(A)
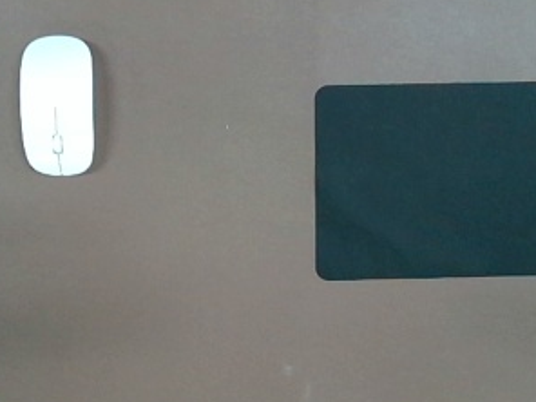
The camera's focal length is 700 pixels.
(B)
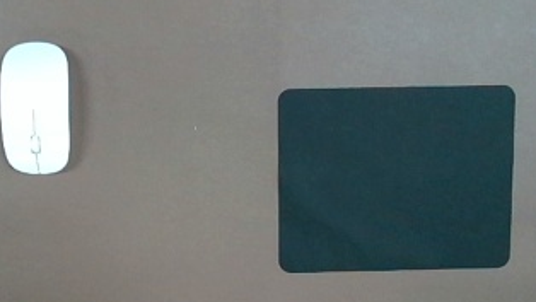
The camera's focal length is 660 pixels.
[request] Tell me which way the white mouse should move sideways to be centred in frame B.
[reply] right
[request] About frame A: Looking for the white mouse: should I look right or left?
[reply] left
